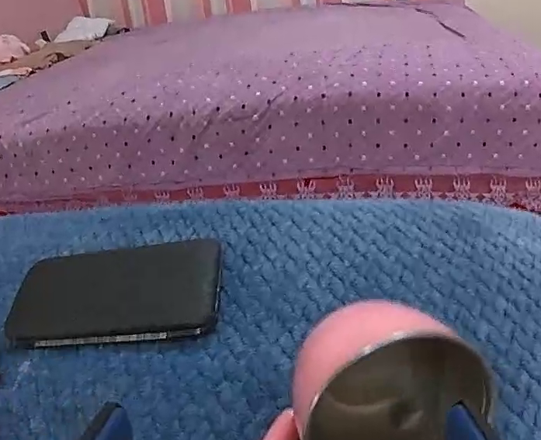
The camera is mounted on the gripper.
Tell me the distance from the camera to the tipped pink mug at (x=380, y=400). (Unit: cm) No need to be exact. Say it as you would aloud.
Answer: Twenty centimetres.
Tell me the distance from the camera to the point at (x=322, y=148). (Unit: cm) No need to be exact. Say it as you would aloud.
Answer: Eighty-nine centimetres.
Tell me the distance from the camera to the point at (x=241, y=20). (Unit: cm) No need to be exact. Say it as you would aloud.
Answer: One hundred ninety-eight centimetres.
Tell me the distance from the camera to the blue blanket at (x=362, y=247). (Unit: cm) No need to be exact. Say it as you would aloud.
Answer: Thirty-two centimetres.
